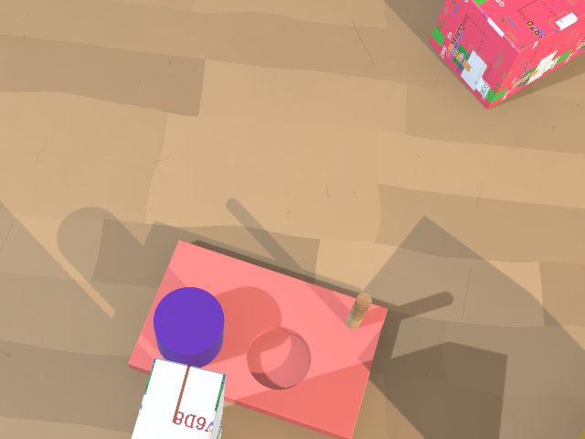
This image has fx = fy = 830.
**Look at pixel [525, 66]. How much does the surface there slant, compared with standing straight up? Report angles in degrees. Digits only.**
0

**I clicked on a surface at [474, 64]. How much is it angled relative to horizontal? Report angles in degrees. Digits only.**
90

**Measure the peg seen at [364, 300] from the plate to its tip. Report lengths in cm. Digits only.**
4.0

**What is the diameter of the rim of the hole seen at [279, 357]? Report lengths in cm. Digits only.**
3.7

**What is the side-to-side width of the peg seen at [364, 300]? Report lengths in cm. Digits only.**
0.9

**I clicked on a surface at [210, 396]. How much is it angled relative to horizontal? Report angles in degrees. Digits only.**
0

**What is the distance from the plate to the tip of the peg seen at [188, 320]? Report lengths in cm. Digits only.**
3.2

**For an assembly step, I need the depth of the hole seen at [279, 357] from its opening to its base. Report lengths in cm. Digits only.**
0.8

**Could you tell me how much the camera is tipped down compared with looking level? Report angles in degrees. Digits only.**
65

